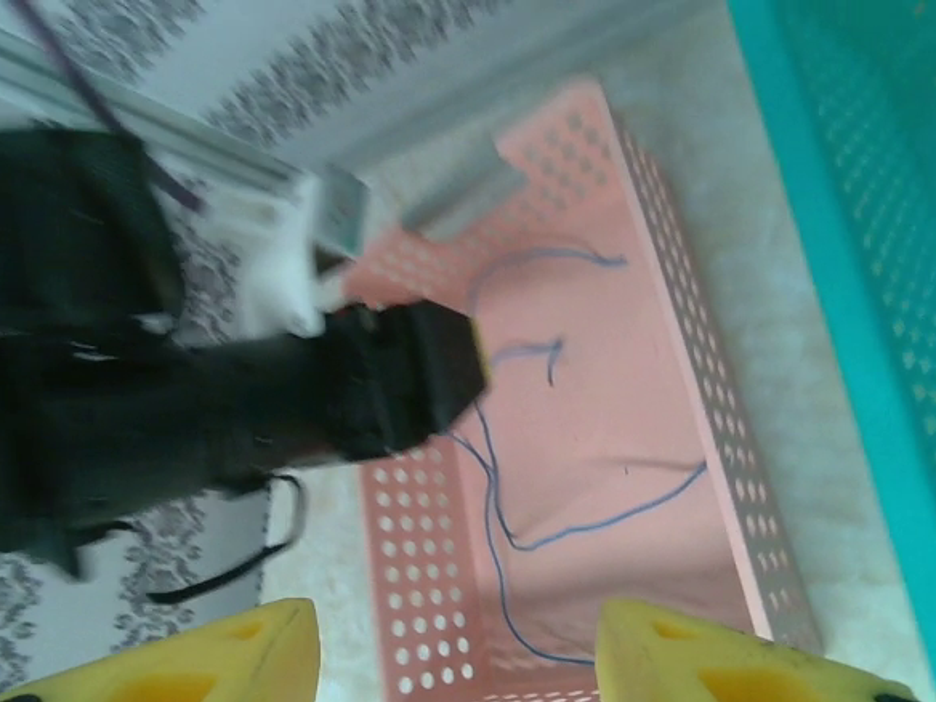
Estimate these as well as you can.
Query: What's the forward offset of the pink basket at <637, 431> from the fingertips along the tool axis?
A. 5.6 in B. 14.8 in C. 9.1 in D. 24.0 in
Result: C
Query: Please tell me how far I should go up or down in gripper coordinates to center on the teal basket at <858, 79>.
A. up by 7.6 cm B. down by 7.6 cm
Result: A
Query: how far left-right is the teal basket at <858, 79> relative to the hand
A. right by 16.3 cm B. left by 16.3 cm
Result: A
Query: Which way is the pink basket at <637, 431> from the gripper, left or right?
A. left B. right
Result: B
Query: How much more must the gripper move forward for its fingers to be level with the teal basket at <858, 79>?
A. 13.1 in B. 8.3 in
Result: B
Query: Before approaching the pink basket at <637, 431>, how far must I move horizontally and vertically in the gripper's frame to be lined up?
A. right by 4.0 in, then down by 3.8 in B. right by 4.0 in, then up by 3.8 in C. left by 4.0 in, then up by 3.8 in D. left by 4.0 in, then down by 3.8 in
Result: A
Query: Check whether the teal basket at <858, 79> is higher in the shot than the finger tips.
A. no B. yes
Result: B
